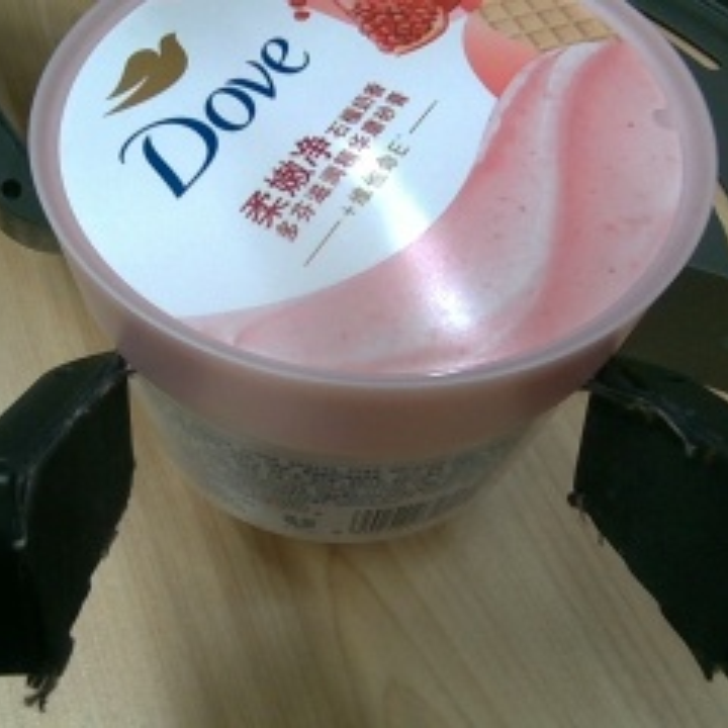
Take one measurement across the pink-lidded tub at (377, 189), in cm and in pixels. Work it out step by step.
True size: about 6.5 cm
Opposite edges: (74, 269), (680, 269)
Size in pixels = 680 - 74 = 606 px
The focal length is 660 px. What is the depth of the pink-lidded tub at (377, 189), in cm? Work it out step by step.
Distance from the camera = focal length * true size / size in pixels = 660 * 6.5 / 606 = 7.1 cm
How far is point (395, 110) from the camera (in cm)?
8.0
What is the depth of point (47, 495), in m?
0.064
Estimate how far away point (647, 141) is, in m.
0.077
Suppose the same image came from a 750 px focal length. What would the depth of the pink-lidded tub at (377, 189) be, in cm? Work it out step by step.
Distance from the camera = focal length * true size / size in pixels = 750 * 6.5 / 606 = 8.0 cm
